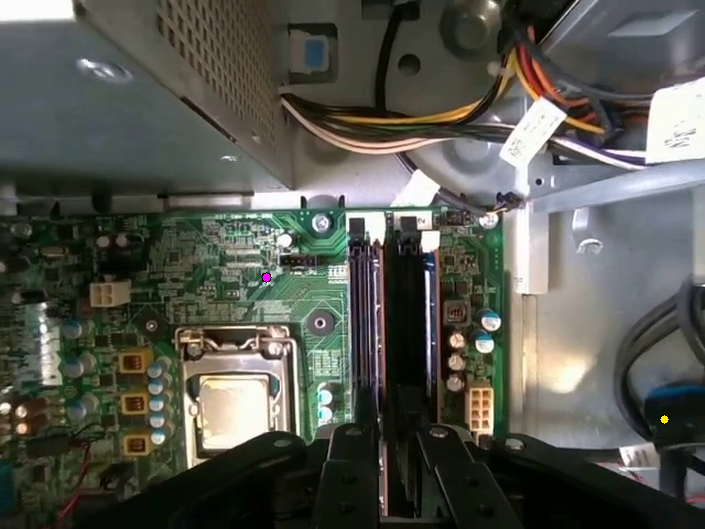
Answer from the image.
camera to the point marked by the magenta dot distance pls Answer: Roughly 19.0 centimetres.
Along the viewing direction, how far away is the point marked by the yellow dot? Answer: Roughly 18.9 centimetres.
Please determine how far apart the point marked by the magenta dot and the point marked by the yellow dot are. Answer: Roughly 18.6 centimetres.
